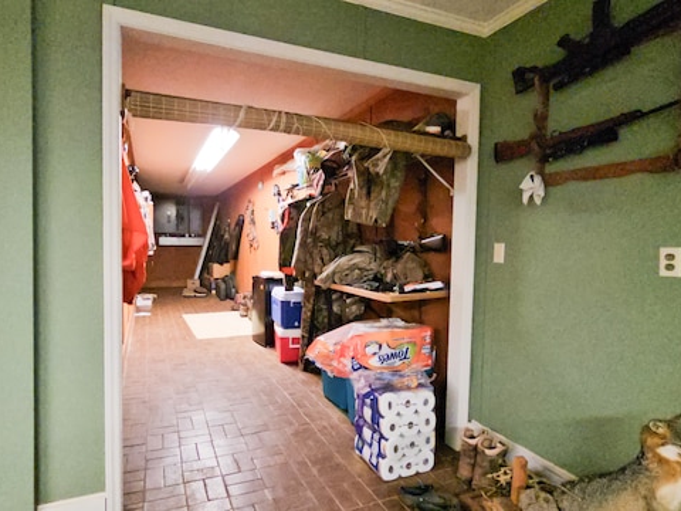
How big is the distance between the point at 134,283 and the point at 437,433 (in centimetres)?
223

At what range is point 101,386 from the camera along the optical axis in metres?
1.52

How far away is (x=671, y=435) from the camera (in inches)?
53.1

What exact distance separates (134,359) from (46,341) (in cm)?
273

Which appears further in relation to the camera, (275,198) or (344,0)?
(275,198)

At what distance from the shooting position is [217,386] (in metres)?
3.21

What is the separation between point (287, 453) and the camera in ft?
7.36

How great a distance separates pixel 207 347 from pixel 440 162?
11.4 ft

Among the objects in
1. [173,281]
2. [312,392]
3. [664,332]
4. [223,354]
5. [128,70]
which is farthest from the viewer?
[173,281]

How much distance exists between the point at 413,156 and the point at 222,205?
794 centimetres

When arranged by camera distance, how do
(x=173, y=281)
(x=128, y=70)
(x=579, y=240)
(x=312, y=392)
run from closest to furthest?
(x=579, y=240), (x=128, y=70), (x=312, y=392), (x=173, y=281)

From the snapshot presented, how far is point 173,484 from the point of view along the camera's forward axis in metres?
1.89

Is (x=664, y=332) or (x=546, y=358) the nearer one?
(x=664, y=332)

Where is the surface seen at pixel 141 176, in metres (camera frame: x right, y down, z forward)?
(-4.12, -1.62, 7.11)

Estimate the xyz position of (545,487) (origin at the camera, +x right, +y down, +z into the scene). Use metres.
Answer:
(0.92, 1.06, 1.74)

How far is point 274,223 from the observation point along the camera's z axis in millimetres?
5476

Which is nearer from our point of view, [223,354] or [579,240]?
[579,240]

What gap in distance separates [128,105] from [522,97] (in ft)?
6.75

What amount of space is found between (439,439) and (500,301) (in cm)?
107

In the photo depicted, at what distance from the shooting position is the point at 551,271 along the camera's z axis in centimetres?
201

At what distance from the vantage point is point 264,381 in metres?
3.39

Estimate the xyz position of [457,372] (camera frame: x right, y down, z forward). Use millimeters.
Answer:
(743, 757, 2421)

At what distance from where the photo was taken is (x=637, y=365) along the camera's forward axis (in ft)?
5.48
